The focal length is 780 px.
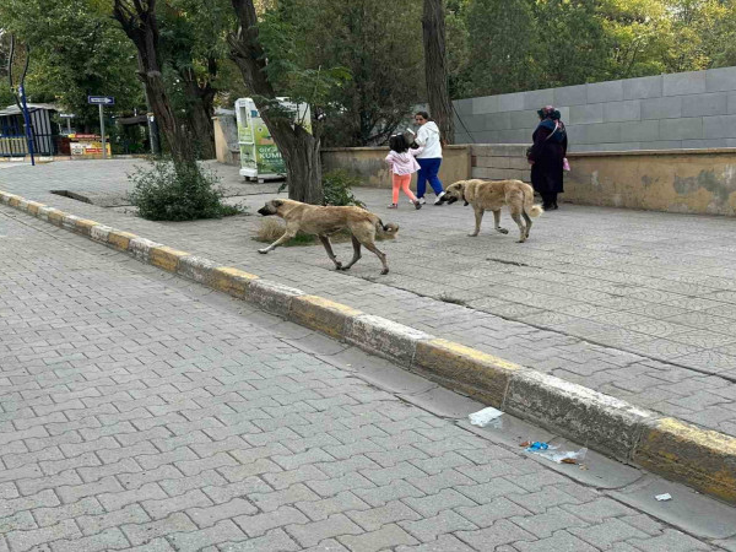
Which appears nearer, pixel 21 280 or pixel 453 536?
pixel 453 536

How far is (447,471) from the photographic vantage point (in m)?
3.85

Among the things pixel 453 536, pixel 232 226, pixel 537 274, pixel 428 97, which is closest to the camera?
pixel 453 536

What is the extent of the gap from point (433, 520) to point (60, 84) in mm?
41227

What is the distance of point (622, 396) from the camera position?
4.33m

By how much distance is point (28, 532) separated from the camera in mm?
3297

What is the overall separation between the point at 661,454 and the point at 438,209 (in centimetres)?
1050

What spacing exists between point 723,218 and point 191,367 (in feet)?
28.3

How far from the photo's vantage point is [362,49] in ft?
63.0

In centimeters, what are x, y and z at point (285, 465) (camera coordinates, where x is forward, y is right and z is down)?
(391, -41, 95)

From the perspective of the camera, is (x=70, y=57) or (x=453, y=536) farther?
(x=70, y=57)

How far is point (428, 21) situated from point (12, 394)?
13748 millimetres

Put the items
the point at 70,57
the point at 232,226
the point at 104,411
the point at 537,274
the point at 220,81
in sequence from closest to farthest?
the point at 104,411
the point at 537,274
the point at 232,226
the point at 220,81
the point at 70,57

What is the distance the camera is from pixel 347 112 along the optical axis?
20.4 meters

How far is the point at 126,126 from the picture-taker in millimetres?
46094

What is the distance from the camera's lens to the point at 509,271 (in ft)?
26.0

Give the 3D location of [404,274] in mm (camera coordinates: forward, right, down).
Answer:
(8101, 379, -19)

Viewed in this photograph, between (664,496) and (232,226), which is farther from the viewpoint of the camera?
(232,226)

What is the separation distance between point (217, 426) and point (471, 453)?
1446 millimetres

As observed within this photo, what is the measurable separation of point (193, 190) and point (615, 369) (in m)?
9.57

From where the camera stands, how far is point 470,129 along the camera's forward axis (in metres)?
19.9

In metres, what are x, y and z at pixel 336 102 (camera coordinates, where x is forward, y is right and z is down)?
(19.48, -0.78, -4.34)

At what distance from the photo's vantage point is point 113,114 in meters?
44.2
